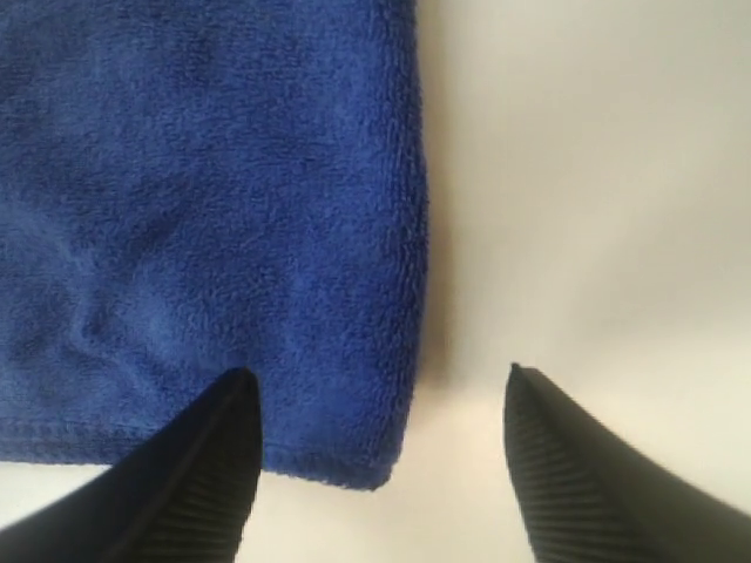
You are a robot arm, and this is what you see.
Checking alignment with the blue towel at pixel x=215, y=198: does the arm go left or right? left
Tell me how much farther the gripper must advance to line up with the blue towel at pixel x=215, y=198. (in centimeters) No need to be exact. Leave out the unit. 3
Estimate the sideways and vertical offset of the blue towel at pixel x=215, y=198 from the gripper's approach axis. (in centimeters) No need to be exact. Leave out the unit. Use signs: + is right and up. [-4, 4]
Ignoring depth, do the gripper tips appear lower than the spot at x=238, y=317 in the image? yes
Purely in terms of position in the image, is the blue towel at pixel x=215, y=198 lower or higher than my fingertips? higher
